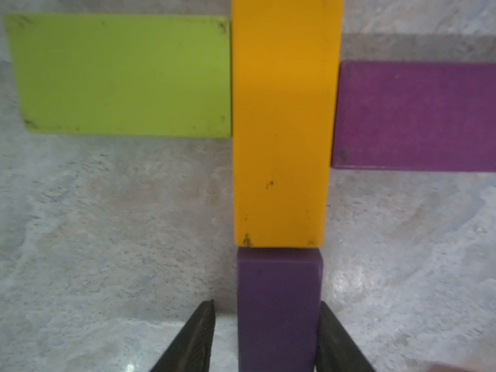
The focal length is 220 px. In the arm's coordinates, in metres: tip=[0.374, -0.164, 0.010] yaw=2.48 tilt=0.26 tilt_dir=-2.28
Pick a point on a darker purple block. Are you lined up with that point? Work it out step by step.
Darker purple block: at (279, 305)
Spot straight below the gripper: (264, 309)
Gap right in the image ≈ 0.004 m
Gap up in the image ≈ 0.016 m
Image right, in the arm's axes = (cos(yaw), sin(yaw)) = (cos(2.48), sin(2.48)) = (-0.789, 0.614)
Image up, in the arm's axes = (-sin(yaw), cos(yaw)) = (-0.614, -0.789)
Move = gap right × image right + gap up × image up = 0.004 × (-0.789, 0.614) + 0.016 × (-0.614, -0.789) = (-0.013, -0.010) m
New position = tip + move = (0.374, -0.164) + (-0.013, -0.010) = (0.361, -0.174) m
Distance to move = √((-0.013)² + (-0.010)²) = 0.016 m
Lined up (within 0.02 m)? 0.016 < 0.02, so yes
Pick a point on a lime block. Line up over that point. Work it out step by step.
Lime block: at (120, 74)
Spot straight below the gripper: (264, 309)
Gap right in the image ≈ -0.040 m
Gap up in the image ≈ 0.083 m
Image right, in the arm's axes = (cos(yaw), sin(yaw)) = (cos(2.48), sin(2.48)) = (-0.789, 0.614)
Image up, in the arm's axes = (-sin(yaw), cos(yaw)) = (-0.614, -0.789)
Move = gap right × image right + gap up × image up = -0.040 × (-0.789, 0.614) + 0.083 × (-0.614, -0.789) = (-0.019, -0.090) m
New position = tip + move = (0.374, -0.164) + (-0.019, -0.090) = (0.355, -0.254) m
Distance to move = √((-0.019)² + (-0.090)²) = 0.092 m
Lined up before the move (within 0.02 m)? 0.092 ≥ 0.02, so no
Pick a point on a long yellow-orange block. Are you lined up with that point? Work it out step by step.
Long yellow-orange block: at (282, 112)
Spot straight below the gripper: (264, 309)
Gap right in the image ≈ 0.005 m
Gap up in the image ≈ 0.074 m
Image right, in the arm's axes = (cos(yaw), sin(yaw)) = (cos(2.48), sin(2.48)) = (-0.789, 0.614)
Image up, in the arm's axes = (-sin(yaw), cos(yaw)) = (-0.614, -0.789)
Move = gap right × image right + gap up × image up = 0.005 × (-0.789, 0.614) + 0.074 × (-0.614, -0.789) = (-0.049, -0.055) m
New position = tip + move = (0.374, -0.164) + (-0.049, -0.055) = (0.325, -0.219) m
Distance to move = √((-0.049)² + (-0.055)²) = 0.074 m
Lined up (within 0.02 m)? 0.074 ≥ 0.02, so no
